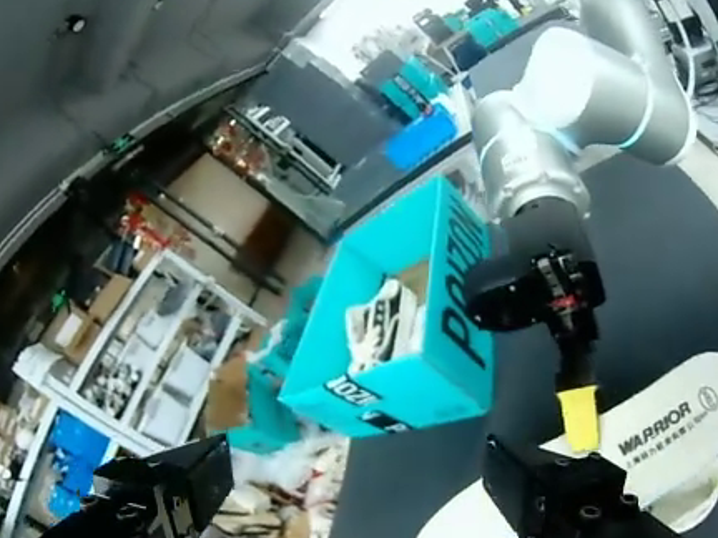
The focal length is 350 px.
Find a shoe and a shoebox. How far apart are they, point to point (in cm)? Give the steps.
Shoe: pixel (381, 322), depth ≈ 59.6 cm
Shoebox: pixel (406, 248), depth ≈ 74.1 cm
Offset across the image ≈ 17.3 cm
Depth offset = 74.1 − 59.6 = 14.5 cm
Total distance = √(offset across the image² + depth offset²) = √(17.3² + 14.5²) = 22.6 cm
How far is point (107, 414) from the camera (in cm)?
161.3
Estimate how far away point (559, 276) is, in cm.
19.3
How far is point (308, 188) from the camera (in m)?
3.891
